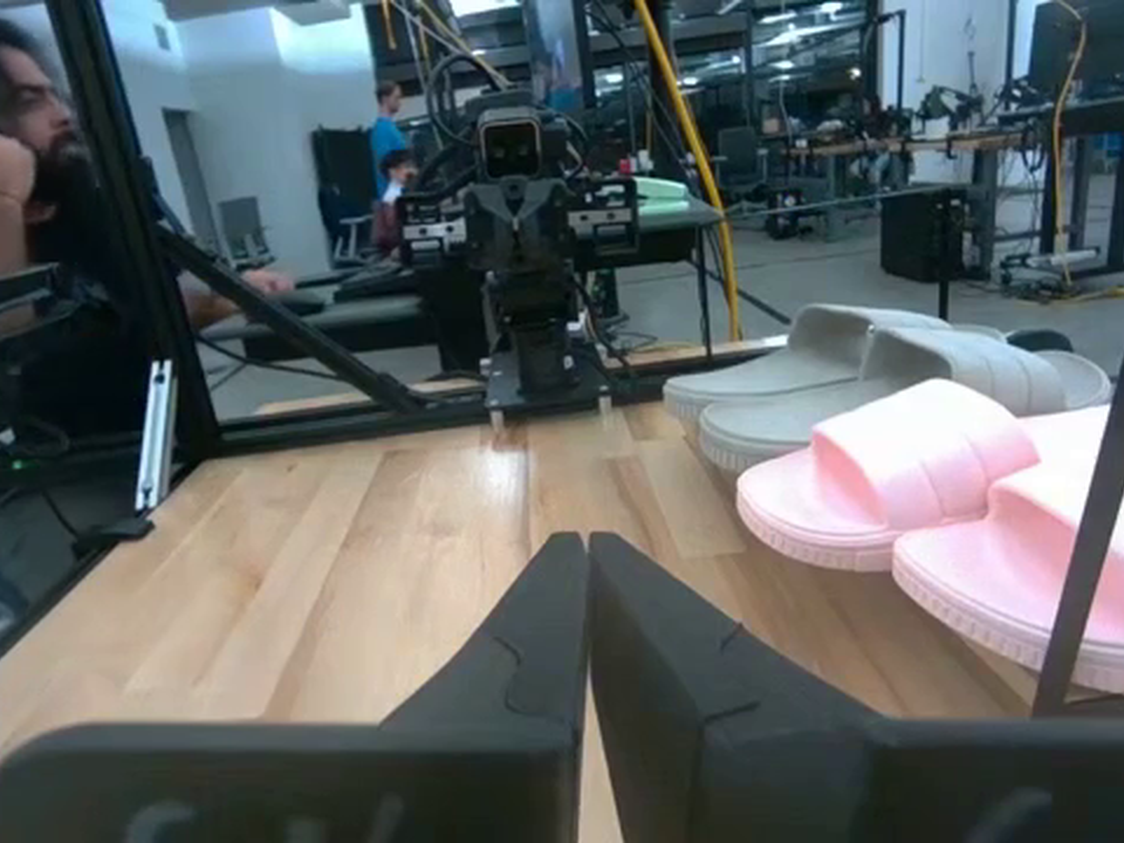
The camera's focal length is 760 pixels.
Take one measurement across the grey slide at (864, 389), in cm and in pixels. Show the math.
True size ≈ 23.4 cm
Opposite edges: (700, 420), (1064, 353)
Size in the image = sqrt((1064 - 700)^2 + (420 - 353)^2) = 370 px
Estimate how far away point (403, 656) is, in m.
0.41
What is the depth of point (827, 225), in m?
4.59
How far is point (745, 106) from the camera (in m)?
4.49
